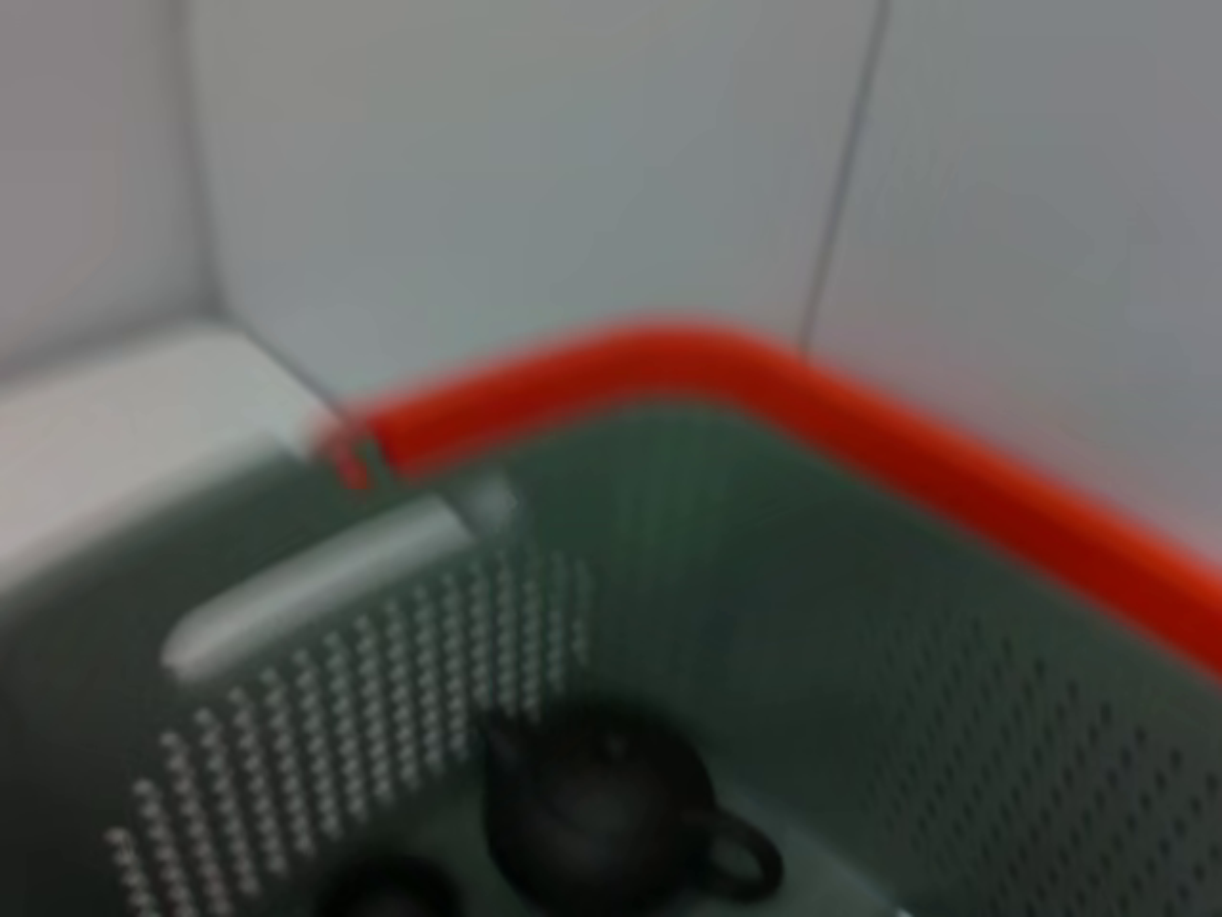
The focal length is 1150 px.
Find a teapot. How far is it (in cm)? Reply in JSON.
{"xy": [602, 805], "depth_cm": 37.6}
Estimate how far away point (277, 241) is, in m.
0.606
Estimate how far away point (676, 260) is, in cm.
40.3
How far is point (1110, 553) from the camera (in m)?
0.294
